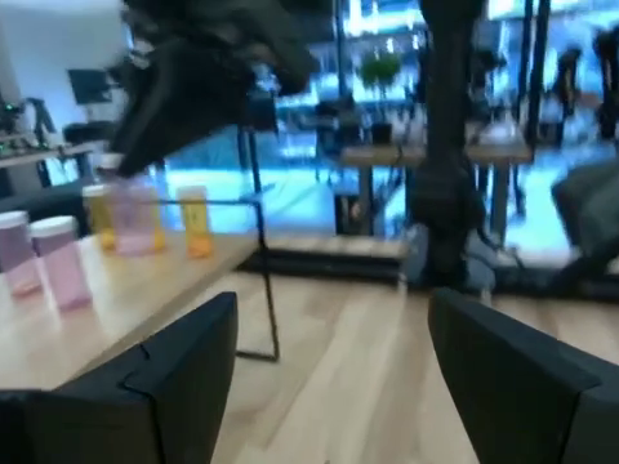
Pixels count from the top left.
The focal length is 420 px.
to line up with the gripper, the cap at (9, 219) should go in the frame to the right.
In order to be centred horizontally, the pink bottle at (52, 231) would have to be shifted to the right.
